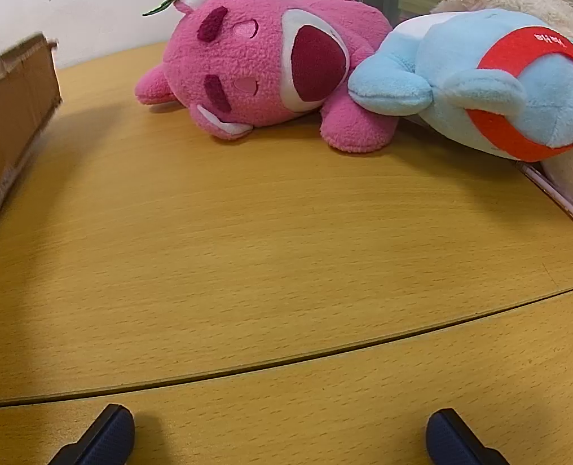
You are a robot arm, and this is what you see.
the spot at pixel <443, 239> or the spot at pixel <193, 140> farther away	the spot at pixel <193, 140>
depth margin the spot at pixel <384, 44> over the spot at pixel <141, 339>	9.7 cm
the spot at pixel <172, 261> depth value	14.0 cm
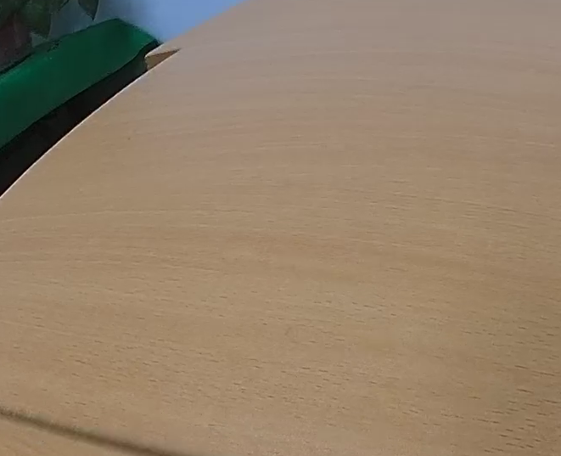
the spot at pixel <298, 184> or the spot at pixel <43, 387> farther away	the spot at pixel <298, 184>
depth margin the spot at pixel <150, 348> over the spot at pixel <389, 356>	2.6 cm
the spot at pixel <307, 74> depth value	34.8 cm
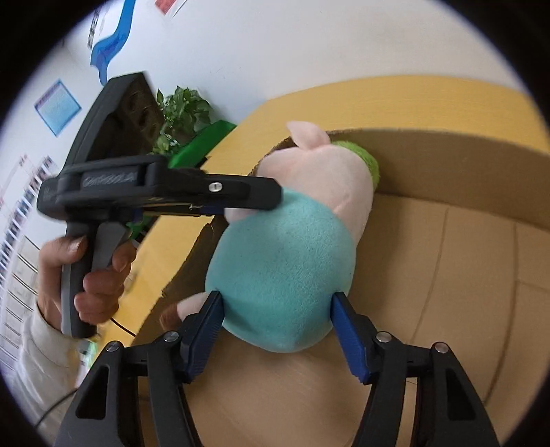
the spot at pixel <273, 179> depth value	11.8 cm
